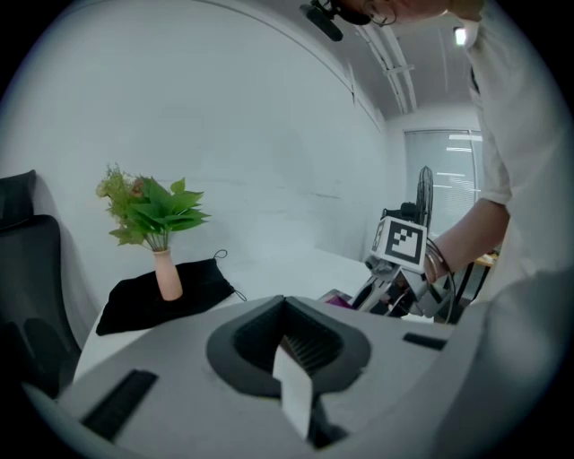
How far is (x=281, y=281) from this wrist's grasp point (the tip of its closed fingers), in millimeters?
325

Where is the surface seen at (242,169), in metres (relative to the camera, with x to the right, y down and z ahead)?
(-0.162, -0.220, 0.459)

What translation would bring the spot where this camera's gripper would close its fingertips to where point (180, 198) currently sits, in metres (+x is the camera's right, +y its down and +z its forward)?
(-0.234, -0.120, 0.131)

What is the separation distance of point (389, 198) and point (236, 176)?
229.5 centimetres

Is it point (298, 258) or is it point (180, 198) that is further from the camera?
point (298, 258)

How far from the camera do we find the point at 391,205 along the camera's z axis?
1.818 metres

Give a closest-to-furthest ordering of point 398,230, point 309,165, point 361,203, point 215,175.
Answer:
point 398,230 < point 215,175 < point 309,165 < point 361,203

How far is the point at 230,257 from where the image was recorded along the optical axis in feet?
1.600

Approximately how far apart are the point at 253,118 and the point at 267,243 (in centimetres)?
52.3

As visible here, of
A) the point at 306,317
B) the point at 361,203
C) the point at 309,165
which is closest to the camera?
the point at 306,317

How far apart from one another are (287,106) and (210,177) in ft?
1.674

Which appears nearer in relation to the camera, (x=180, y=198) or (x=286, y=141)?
(x=180, y=198)

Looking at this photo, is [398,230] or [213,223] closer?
[398,230]

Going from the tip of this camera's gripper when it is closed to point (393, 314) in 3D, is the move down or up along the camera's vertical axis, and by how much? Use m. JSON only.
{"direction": "down", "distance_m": 0.074}

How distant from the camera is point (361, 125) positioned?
3.385 feet

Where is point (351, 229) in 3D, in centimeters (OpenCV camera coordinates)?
(54.5, 0.3, 108.4)

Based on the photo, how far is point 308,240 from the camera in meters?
0.750

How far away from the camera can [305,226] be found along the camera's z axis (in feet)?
2.342

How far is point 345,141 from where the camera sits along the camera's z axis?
2.826 ft

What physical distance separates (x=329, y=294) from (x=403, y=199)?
226.9 cm

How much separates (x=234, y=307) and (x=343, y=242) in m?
1.059

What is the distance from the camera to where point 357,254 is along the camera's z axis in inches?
50.26

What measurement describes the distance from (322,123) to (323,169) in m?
0.302

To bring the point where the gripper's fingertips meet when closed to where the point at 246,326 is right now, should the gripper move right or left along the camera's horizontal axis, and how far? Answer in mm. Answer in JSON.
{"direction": "left", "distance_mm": 30}

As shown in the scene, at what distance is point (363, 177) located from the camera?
112.0cm

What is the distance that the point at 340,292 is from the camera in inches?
13.88

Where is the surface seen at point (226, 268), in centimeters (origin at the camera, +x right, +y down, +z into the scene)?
(-22.4, 14.5, 46.7)
